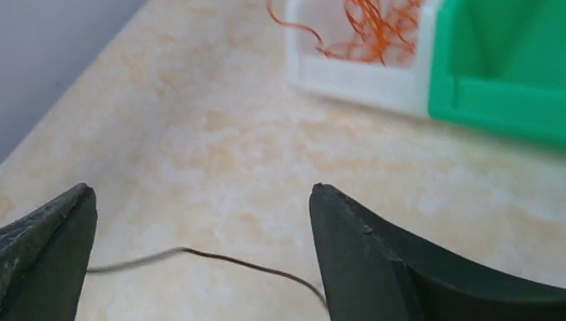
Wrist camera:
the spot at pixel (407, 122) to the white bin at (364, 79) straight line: 4 cm
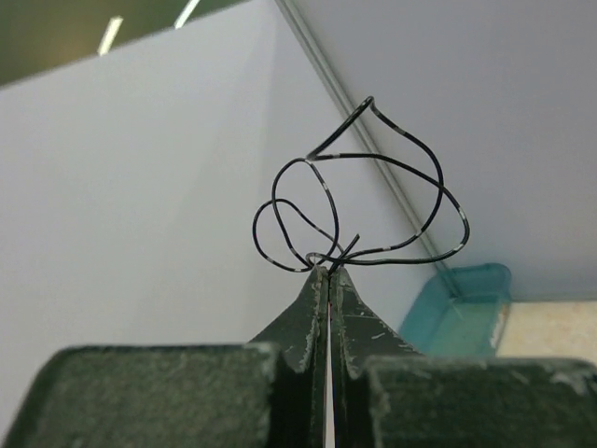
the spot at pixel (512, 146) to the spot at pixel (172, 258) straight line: 72 cm
